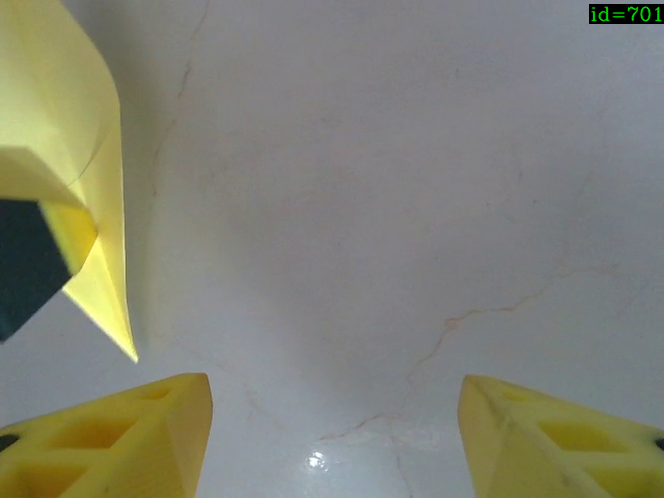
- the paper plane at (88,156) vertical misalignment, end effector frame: 1.8 cm up
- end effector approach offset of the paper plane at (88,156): 15.2 cm
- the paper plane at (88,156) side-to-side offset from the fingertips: 13.6 cm to the left
